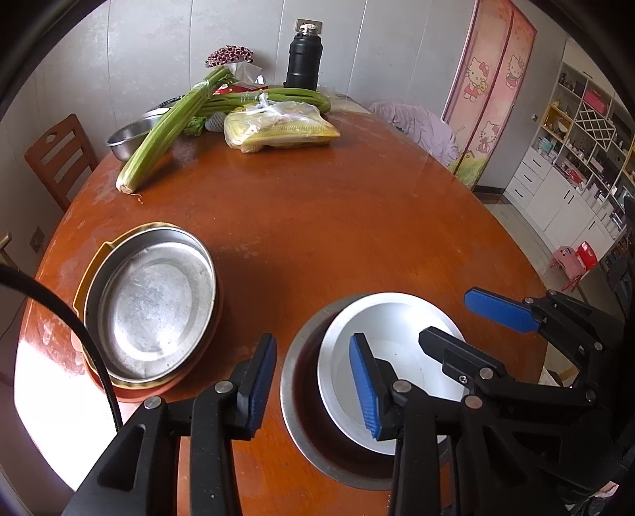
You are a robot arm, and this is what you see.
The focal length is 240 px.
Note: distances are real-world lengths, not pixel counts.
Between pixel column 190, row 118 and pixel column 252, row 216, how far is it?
0.310 meters
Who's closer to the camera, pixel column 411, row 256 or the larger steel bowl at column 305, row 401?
the larger steel bowl at column 305, row 401
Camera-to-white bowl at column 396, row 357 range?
0.160 meters
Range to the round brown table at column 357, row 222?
0.307 meters
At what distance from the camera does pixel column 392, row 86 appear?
1.013 meters
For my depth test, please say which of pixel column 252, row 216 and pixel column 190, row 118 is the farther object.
pixel column 190, row 118
